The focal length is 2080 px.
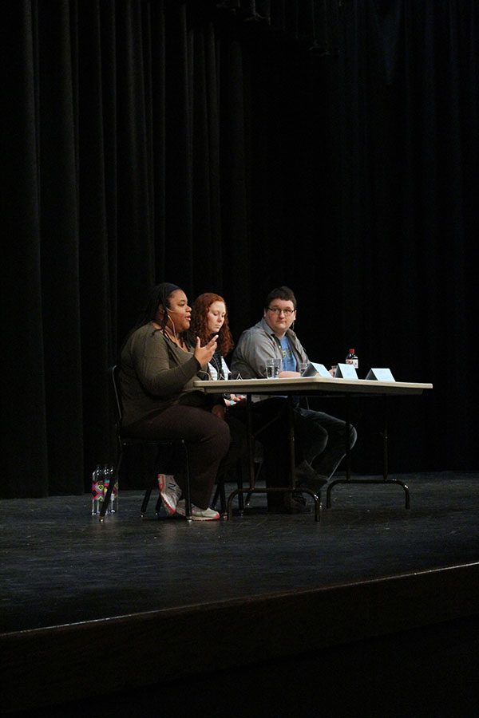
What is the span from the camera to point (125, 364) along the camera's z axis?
7828 millimetres

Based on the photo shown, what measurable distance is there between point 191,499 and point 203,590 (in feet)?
11.8

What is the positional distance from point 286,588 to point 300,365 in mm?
5250

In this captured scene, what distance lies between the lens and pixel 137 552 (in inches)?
224

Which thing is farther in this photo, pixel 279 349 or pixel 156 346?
pixel 279 349

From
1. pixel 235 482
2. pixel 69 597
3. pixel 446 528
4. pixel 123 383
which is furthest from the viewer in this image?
pixel 235 482

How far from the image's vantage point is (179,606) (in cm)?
359

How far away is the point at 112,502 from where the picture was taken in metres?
8.71

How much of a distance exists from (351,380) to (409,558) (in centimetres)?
281

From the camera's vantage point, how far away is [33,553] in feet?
18.7

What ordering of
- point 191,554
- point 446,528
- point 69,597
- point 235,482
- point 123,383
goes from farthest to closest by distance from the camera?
point 235,482 → point 123,383 → point 446,528 → point 191,554 → point 69,597

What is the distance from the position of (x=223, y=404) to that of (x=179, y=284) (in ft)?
11.0

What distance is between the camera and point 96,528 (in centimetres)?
712

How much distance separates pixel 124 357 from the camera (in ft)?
25.7

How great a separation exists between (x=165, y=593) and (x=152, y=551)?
166 centimetres

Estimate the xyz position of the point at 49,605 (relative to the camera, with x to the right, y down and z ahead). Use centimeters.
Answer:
(-35, 45, 385)

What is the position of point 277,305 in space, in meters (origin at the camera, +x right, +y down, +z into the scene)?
(0.17, -0.24, 9.16)

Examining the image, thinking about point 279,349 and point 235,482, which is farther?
point 235,482

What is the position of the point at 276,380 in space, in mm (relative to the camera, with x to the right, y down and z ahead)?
(132, 75, 7391)

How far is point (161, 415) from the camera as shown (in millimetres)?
7699

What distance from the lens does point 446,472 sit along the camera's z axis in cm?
1339

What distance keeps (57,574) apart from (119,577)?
0.21m

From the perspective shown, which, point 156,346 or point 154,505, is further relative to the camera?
point 154,505
